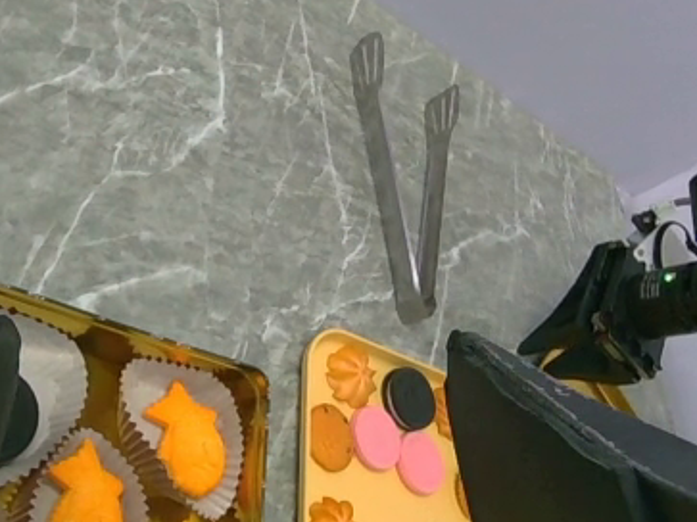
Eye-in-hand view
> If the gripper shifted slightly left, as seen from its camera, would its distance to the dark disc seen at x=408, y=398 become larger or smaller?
larger
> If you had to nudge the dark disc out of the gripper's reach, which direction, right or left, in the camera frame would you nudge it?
right
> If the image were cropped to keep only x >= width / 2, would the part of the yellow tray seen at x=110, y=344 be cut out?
yes
